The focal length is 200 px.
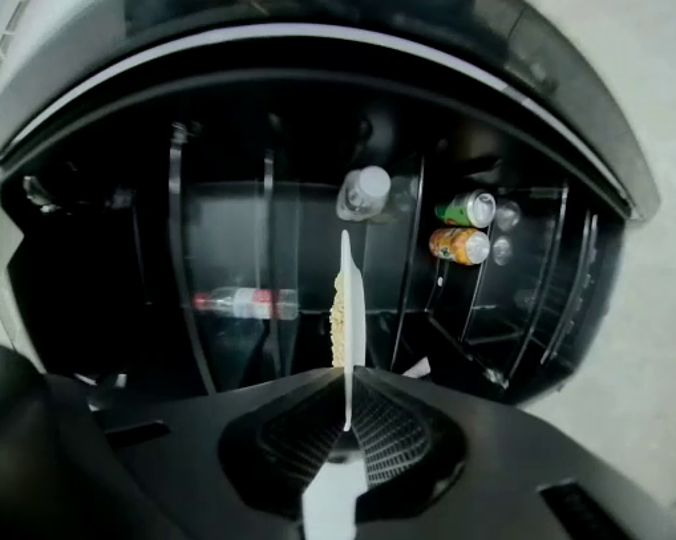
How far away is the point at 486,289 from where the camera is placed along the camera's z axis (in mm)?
330

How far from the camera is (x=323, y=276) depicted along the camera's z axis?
0.429 m

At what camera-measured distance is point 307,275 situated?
42.6 cm

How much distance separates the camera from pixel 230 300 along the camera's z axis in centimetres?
38.6

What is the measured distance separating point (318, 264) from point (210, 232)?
0.795 feet

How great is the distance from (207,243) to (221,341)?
0.680 feet

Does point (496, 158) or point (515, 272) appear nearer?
point (496, 158)

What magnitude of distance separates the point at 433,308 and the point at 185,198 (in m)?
0.518

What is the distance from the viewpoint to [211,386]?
179 millimetres

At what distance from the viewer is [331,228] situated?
0.404m

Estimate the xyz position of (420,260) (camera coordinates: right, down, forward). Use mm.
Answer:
(193, -22, 446)

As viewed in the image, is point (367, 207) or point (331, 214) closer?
point (367, 207)

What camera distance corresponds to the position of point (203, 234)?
38.8 centimetres

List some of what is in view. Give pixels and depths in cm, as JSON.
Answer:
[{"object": "green can", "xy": [468, 211], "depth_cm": 27.9}, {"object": "orange can", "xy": [460, 246], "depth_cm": 30.4}, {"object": "red-labelled bottle", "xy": [242, 304], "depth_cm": 37.8}, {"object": "white-capped bottle", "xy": [364, 193], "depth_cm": 22.8}]

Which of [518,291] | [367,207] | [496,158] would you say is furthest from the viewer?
[518,291]

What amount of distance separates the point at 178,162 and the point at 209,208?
28.8cm

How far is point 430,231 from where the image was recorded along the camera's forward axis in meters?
0.417

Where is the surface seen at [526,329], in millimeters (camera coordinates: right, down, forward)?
(287, 93, 227)
